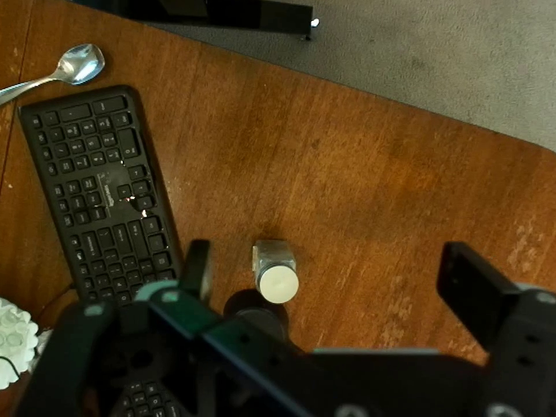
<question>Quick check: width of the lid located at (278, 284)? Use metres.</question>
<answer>0.043</answer>
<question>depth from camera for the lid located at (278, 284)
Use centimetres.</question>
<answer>45.0</answer>
